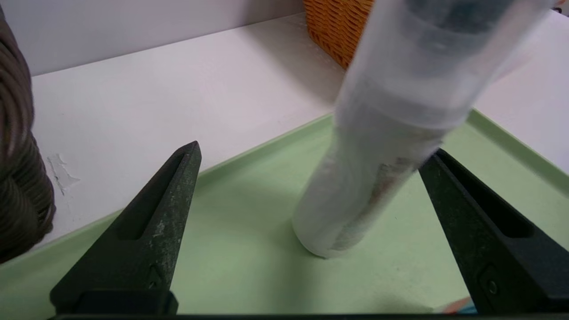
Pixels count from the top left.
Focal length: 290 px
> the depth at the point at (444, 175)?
The distance between the lens and the point at (444, 175) is 98 mm.
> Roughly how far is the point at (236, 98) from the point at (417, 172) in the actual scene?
As the crow flies, the point at (236, 98) to the point at (417, 172) is 160 mm.
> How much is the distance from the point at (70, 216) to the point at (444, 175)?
Going straight from the point at (70, 216) to the point at (444, 175) covers 196 mm.
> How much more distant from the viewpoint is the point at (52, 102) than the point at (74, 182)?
The extra depth of the point at (52, 102) over the point at (74, 182) is 36 mm.
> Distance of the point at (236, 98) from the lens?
In camera coordinates, the point at (236, 98) has a depth of 250 mm.
